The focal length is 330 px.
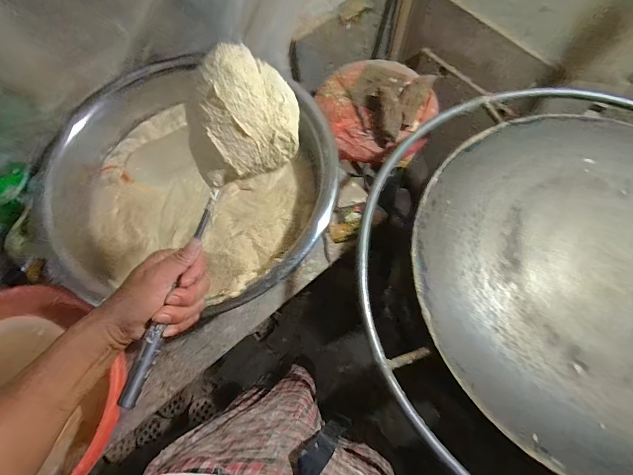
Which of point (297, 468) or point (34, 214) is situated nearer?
point (297, 468)

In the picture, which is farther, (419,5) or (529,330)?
(419,5)

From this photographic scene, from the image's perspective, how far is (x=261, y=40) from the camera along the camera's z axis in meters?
0.720

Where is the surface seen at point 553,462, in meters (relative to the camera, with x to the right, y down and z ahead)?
(0.325, 0.309, 0.451)

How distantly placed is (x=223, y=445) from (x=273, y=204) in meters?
0.463

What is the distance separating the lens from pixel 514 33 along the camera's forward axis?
36.02 inches

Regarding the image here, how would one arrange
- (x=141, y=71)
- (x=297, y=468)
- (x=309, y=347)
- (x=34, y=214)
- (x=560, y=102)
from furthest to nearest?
(x=309, y=347) → (x=560, y=102) → (x=141, y=71) → (x=34, y=214) → (x=297, y=468)

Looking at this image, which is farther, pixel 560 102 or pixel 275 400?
pixel 560 102

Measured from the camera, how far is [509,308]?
0.526 meters

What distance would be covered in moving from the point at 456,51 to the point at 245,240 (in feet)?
2.947

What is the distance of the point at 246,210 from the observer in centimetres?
73.7

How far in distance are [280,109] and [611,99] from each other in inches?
30.70

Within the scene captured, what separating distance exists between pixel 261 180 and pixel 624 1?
2.957 feet

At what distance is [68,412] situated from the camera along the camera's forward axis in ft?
1.028

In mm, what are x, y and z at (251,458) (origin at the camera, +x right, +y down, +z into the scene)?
(-79, 268, 398)

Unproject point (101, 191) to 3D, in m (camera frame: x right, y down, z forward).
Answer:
(-0.492, -0.105, 0.751)

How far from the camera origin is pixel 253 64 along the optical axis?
321mm

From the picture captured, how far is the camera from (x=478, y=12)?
0.948 m

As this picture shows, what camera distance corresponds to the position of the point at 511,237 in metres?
0.568

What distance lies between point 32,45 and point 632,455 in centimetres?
116.8

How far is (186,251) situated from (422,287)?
37.6 cm

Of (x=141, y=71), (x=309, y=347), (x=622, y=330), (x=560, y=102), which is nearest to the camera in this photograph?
(x=622, y=330)

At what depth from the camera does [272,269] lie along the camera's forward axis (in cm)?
59.7
